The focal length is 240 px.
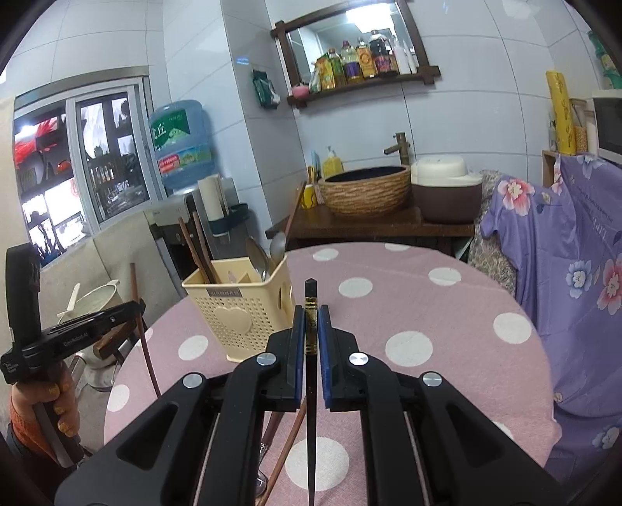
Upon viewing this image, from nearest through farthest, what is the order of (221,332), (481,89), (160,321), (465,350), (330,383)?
(330,383), (465,350), (221,332), (160,321), (481,89)

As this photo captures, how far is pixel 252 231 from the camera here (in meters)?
1.111

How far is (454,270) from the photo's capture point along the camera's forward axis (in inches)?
16.99

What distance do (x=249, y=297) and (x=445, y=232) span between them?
0.623 metres

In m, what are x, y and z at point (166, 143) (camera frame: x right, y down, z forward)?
(-0.588, -0.445, 0.777)

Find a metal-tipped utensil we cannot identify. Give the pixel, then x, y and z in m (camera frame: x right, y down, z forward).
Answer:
[269, 430], at (-0.048, 0.211, 0.222)

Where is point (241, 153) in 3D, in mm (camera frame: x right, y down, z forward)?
(-295, -421, 935)

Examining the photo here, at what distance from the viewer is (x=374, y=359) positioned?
0.256ft

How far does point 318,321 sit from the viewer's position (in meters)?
0.108

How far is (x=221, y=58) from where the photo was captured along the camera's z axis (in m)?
0.738

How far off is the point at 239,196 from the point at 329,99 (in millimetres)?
662

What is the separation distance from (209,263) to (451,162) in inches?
25.74

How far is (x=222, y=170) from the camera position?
1020mm

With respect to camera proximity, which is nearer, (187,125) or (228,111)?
(187,125)

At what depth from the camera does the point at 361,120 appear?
1.018 m

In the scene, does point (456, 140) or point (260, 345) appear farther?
point (456, 140)

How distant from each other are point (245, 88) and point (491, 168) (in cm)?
116.2

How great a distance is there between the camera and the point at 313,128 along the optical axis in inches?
45.02
